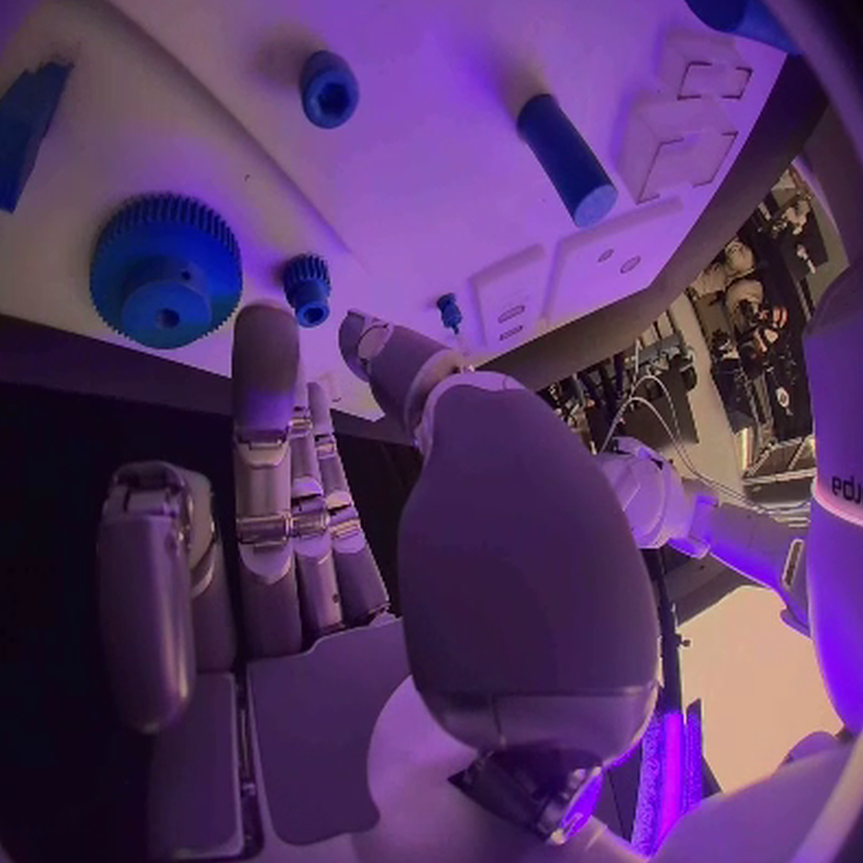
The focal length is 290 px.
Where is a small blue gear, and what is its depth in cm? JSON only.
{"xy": [306, 280], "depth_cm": 12.2}
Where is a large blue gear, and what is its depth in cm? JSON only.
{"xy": [167, 265], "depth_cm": 7.6}
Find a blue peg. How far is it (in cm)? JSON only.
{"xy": [569, 158], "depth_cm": 6.5}
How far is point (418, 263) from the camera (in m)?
0.151
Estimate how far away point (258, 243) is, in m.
0.104
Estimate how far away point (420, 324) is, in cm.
21.4
